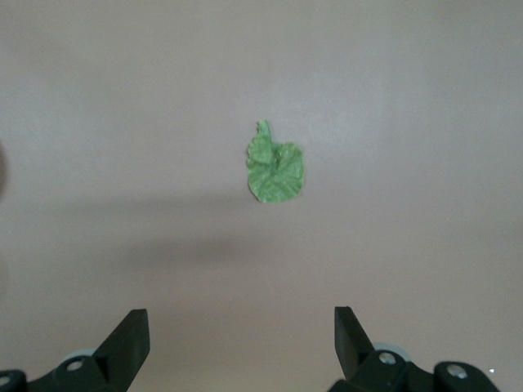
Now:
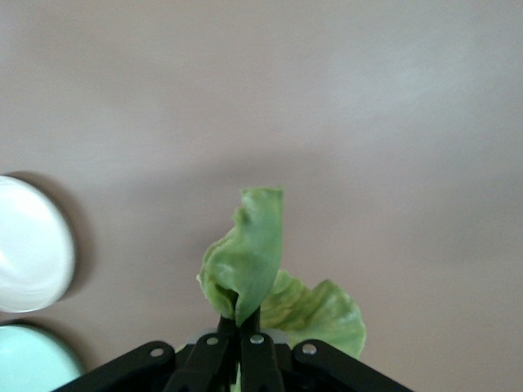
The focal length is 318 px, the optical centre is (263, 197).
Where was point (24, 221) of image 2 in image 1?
out of view
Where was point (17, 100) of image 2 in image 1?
out of view
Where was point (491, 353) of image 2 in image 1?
[273, 288]
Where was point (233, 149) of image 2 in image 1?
[124, 127]
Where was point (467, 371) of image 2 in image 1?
[258, 300]
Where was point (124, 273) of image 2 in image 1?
[28, 203]
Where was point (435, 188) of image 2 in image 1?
[249, 174]
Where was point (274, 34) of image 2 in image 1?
[162, 59]
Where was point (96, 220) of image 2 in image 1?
[13, 160]
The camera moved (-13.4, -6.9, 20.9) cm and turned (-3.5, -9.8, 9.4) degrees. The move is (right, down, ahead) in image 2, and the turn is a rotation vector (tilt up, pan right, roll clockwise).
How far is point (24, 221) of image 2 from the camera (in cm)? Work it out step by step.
In image 1: out of view, so can't triangulate
Depth by eye: about 43.5 cm
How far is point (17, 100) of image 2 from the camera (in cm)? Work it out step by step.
In image 1: out of view, so can't triangulate
Depth by eye: about 41.0 cm
